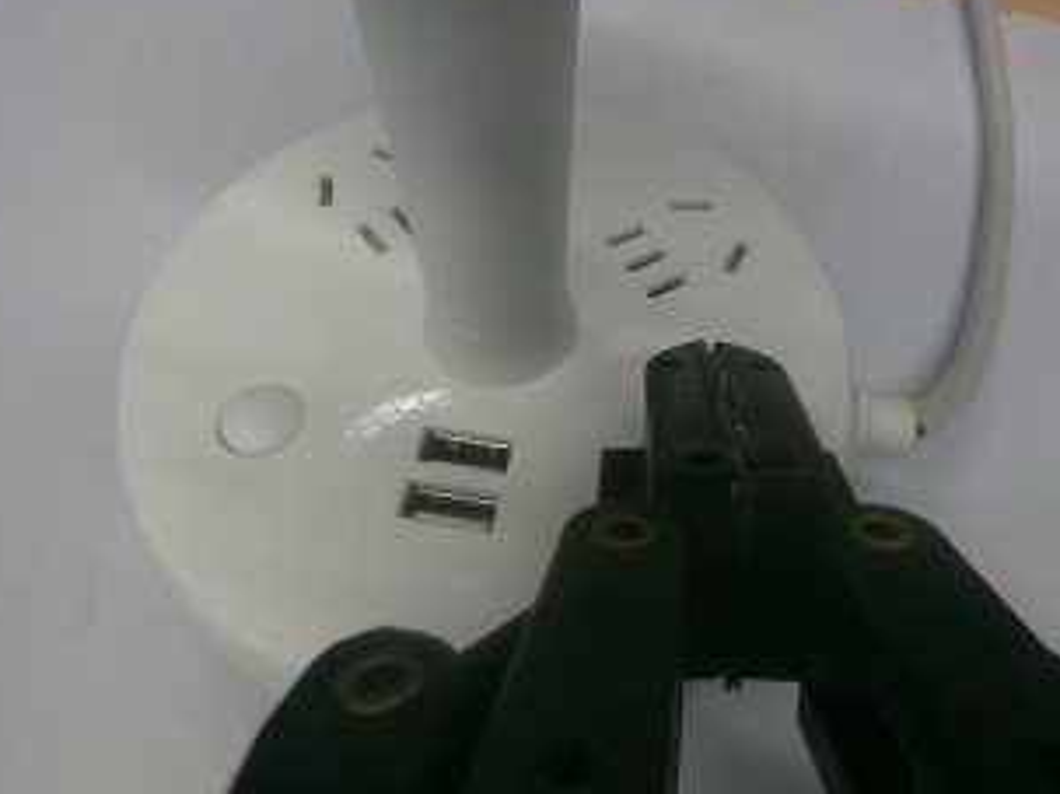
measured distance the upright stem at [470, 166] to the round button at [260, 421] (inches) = 2
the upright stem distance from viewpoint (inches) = 3
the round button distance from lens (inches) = 4
